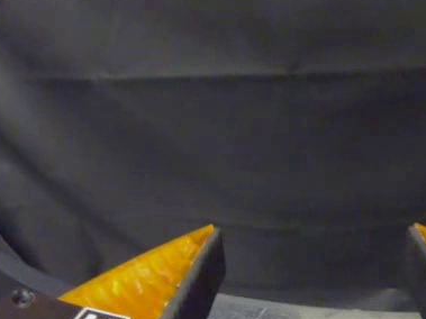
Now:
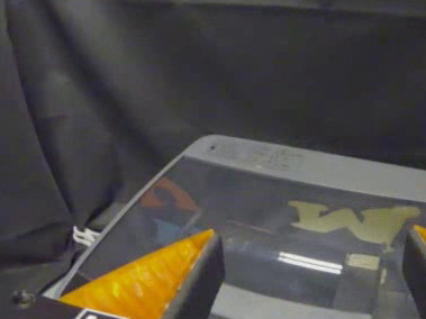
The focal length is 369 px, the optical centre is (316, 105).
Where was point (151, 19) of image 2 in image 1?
[72, 100]
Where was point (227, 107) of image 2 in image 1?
[193, 199]
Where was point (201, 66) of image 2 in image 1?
[147, 155]
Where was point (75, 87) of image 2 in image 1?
[21, 178]
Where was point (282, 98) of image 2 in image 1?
[259, 187]
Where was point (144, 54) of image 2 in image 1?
[78, 142]
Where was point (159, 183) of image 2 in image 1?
out of view
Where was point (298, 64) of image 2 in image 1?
[270, 146]
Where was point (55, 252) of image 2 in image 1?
out of view
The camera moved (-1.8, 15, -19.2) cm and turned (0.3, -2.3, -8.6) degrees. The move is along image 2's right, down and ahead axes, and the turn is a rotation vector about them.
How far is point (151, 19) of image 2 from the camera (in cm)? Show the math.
Same point in image 1: (72, 100)
Lens distortion: too large to triangulate
Estimated depth ≈ 72.6 cm
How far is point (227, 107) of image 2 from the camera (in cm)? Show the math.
Same point in image 1: (193, 199)
Lens distortion: too large to triangulate
Estimated depth ≈ 77.8 cm
